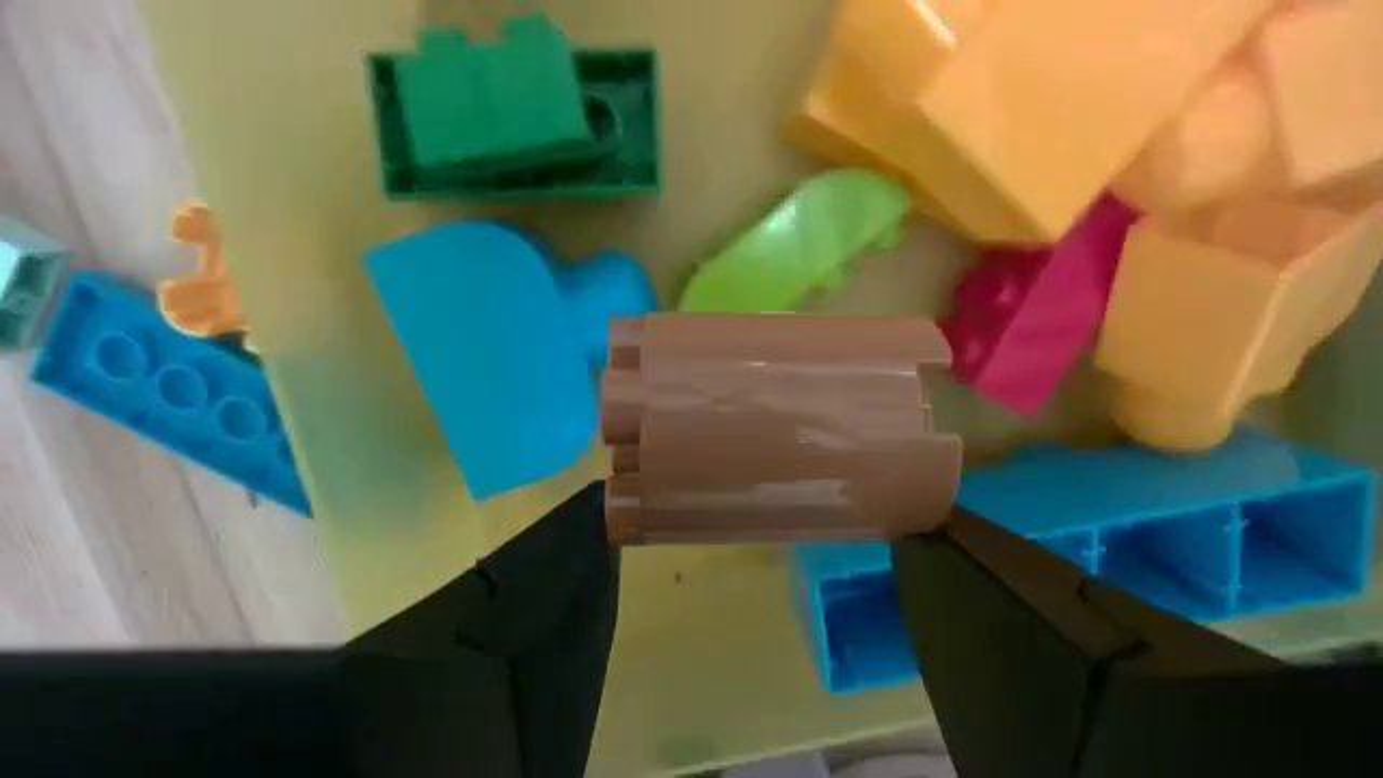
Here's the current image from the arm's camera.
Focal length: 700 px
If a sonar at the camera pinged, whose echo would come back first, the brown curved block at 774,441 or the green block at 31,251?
The brown curved block.
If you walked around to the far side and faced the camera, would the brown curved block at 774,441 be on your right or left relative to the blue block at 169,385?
Left.
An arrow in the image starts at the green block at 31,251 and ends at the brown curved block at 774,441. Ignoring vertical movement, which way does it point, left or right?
Right.
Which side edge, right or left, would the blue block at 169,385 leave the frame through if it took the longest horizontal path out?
Right.
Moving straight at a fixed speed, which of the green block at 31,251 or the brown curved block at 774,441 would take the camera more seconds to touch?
The green block.
